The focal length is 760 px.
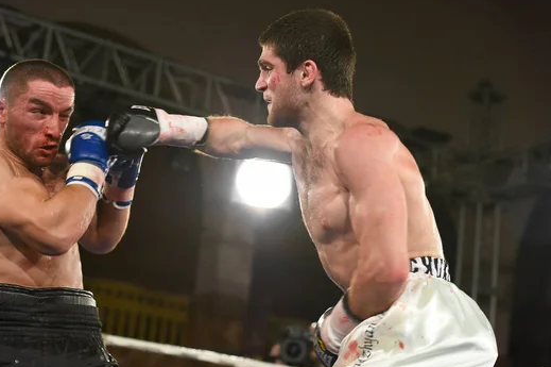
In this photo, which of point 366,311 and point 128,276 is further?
point 128,276

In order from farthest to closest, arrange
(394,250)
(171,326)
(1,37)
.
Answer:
(171,326) > (1,37) > (394,250)

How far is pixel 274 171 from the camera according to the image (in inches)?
223

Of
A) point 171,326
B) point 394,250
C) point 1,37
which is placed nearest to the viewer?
point 394,250

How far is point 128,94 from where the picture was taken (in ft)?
16.5

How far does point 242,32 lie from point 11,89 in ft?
14.4

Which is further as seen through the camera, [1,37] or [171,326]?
[171,326]

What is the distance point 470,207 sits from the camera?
6322mm

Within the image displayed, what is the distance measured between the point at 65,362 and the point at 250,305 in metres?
5.07

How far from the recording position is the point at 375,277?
1389mm

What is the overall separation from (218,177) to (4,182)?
15.4 feet

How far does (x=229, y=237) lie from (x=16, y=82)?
4.73 meters

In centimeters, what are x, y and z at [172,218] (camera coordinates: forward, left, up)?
(682, 93, -32)

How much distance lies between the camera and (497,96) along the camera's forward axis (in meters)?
6.02

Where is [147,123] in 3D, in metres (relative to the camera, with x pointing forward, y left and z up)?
(1.83, 0.31, 0.14)

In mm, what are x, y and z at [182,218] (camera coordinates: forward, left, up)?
(6820, 845, -317)

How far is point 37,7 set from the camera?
5.40m

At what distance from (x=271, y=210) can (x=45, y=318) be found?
4878 millimetres

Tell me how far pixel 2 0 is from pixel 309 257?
3.70 m

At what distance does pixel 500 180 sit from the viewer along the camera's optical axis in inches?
233

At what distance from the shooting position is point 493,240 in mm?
6134

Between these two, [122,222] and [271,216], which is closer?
[122,222]

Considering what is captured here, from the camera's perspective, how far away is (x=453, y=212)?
655 cm
